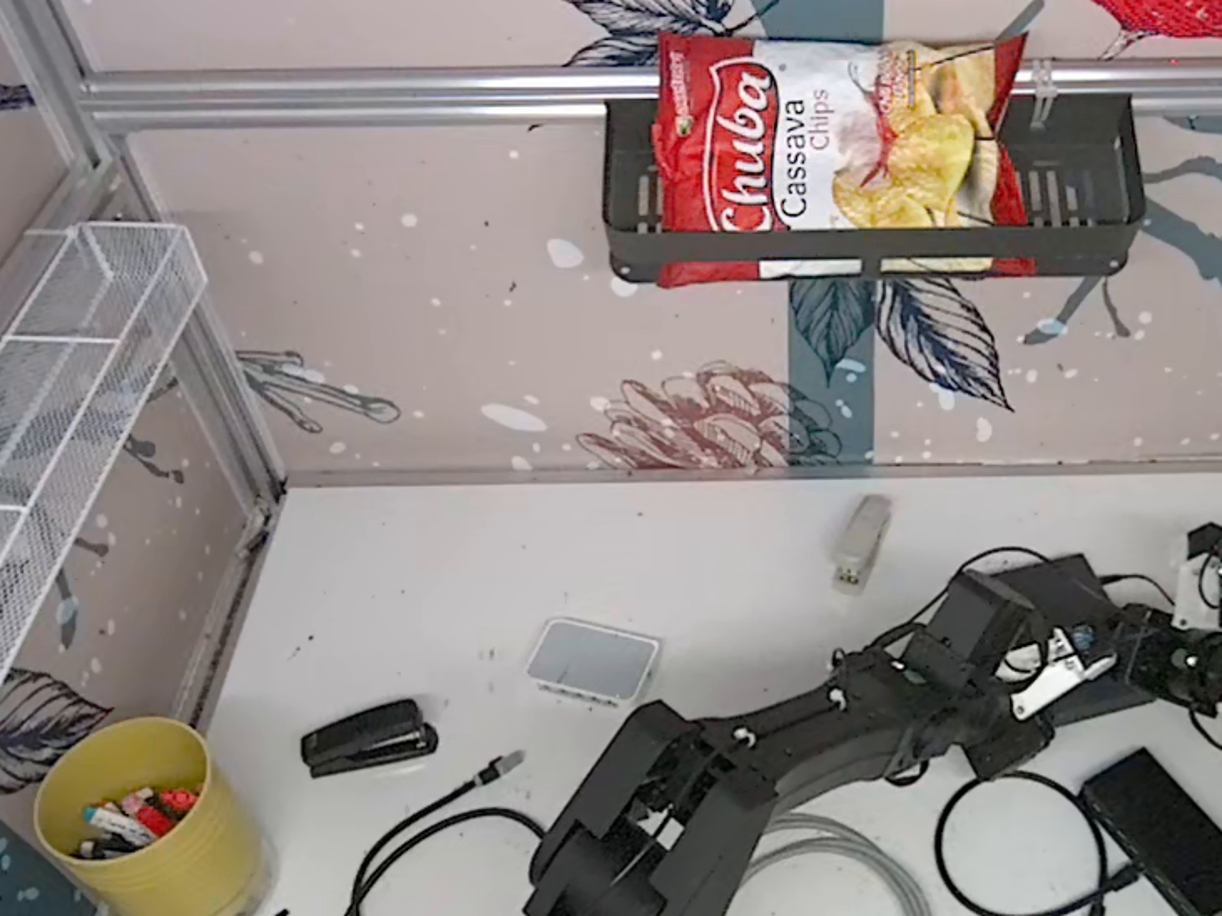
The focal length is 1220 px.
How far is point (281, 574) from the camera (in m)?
1.185
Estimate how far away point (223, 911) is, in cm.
89.4
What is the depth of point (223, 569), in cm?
122.5
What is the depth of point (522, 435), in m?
1.235
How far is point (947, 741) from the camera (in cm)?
83.8
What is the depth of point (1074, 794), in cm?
99.4
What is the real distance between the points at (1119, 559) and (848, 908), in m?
0.458
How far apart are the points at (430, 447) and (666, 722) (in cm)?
69.7
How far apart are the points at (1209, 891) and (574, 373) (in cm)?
73.8
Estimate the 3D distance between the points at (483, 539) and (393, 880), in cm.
36.3
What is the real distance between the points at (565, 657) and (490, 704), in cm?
7.6
